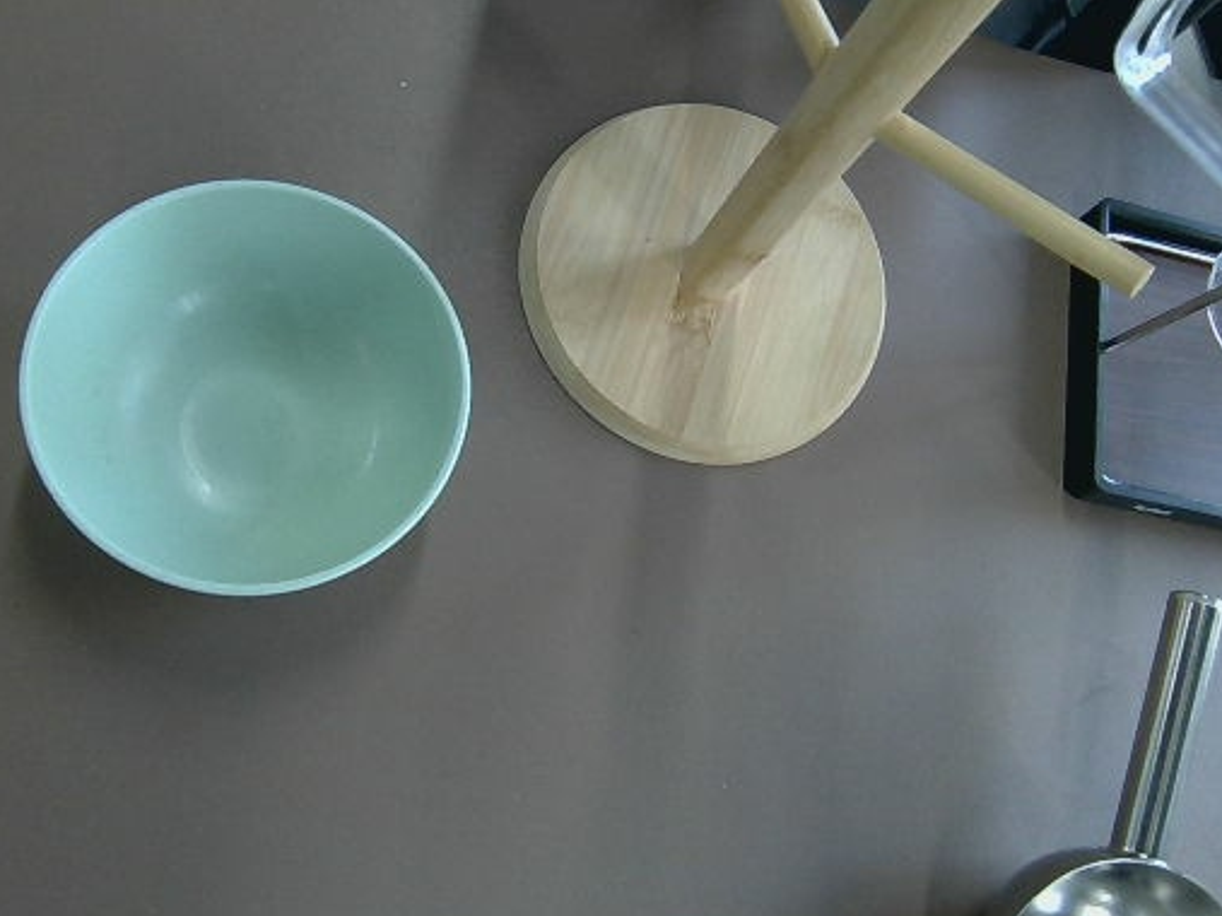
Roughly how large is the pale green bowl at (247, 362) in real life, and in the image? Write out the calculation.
Physical span ≈ 13.3 cm
Edge pixels: (20, 388), (468, 388)
Span in the image = 468 − 20 = 448 px
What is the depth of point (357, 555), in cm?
33.6
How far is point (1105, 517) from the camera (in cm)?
45.8
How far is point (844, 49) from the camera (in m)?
0.30
